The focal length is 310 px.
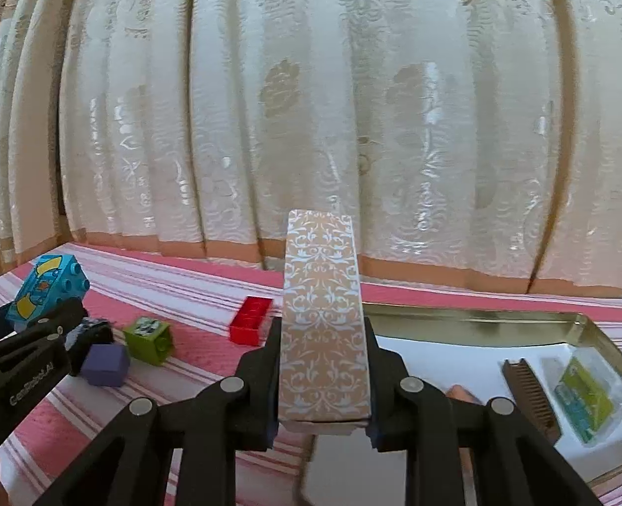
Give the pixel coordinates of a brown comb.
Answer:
[531,389]

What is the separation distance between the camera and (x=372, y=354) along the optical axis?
9.4cm

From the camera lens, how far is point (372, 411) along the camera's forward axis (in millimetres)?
74

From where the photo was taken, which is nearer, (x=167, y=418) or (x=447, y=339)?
(x=167, y=418)

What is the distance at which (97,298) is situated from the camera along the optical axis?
340 millimetres

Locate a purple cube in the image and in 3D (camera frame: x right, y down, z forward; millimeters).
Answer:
(105, 365), at (-179, 98, 207)

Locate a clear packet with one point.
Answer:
(590,389)

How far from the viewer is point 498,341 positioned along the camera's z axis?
0.265 m

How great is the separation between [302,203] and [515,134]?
313 millimetres

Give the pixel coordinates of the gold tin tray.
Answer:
(479,320)

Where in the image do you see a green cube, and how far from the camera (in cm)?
(148, 341), 23.4 cm

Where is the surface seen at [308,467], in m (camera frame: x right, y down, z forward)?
(-0.003, 0.139, 0.163)

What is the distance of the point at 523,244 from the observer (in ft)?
1.195

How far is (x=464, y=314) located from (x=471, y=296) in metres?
0.148

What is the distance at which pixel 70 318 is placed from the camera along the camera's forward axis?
14.5 centimetres

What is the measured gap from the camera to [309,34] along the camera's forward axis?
0.314 meters

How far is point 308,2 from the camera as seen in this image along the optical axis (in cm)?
29.4

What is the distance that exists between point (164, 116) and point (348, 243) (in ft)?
1.320

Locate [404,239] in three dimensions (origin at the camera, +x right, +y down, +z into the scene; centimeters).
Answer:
(12.9, -1.8, 40.6)

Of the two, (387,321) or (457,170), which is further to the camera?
(457,170)

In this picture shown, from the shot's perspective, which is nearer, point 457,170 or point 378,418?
point 378,418

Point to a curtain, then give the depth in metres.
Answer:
(315,104), 0.348 metres

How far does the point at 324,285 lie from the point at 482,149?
36.1 cm
